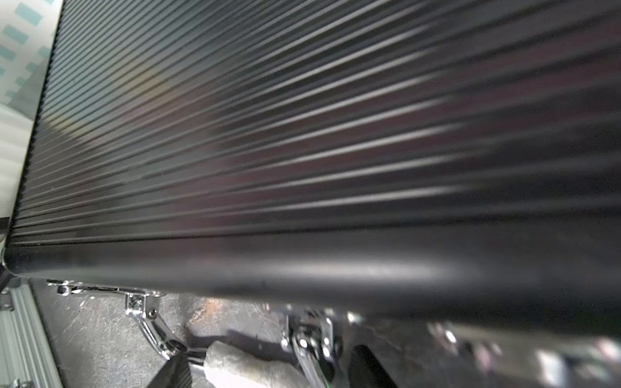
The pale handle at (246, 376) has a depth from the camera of 122 mm.
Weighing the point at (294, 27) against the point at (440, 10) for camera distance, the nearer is the point at (440, 10).
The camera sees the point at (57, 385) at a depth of 195 mm.
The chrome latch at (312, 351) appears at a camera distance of 109 mm.
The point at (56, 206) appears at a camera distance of 136 mm.
